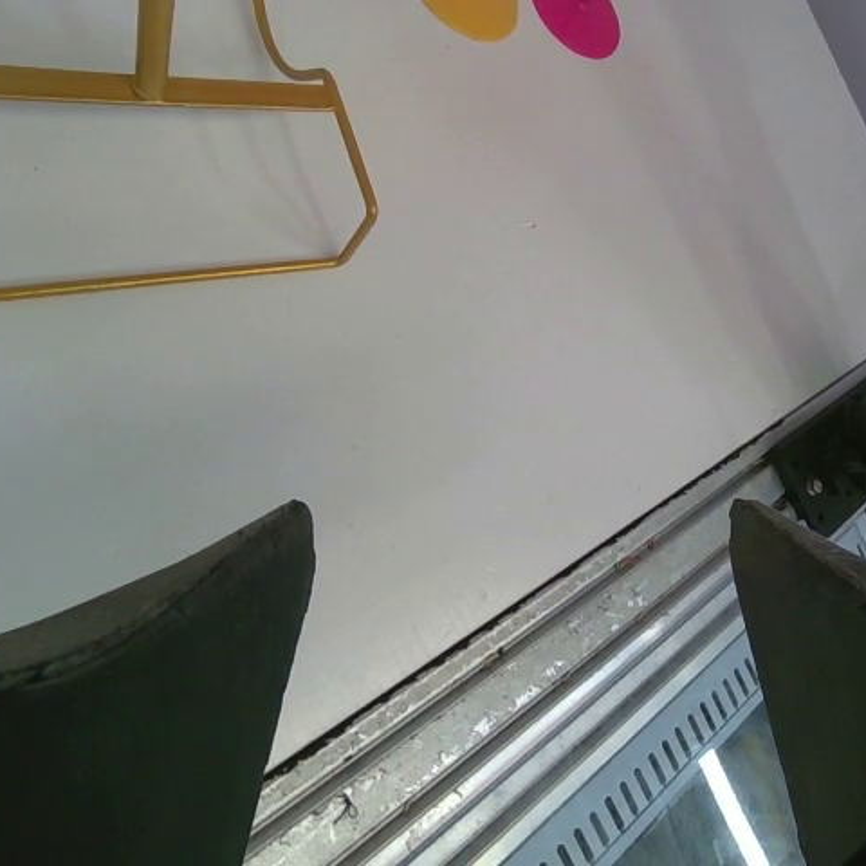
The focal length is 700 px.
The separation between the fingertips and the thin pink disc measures 17.3 inches.
